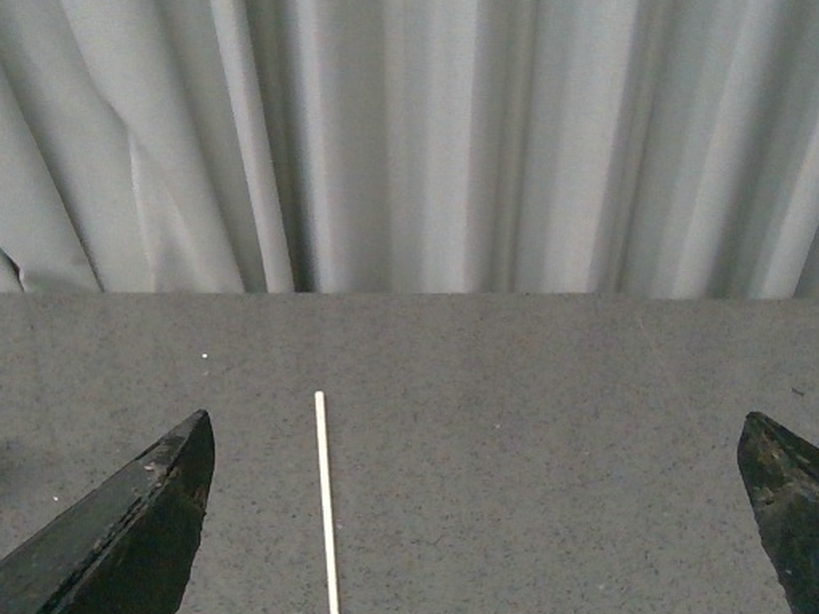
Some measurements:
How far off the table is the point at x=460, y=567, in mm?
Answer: ~0 millimeters
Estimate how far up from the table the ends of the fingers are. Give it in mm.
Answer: ~283 millimeters
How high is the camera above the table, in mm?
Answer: ~353 millimeters
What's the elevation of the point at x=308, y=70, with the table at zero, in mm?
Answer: ~233 millimeters
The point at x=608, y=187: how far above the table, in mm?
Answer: ~122 millimeters
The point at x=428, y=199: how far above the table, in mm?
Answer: ~95 millimeters
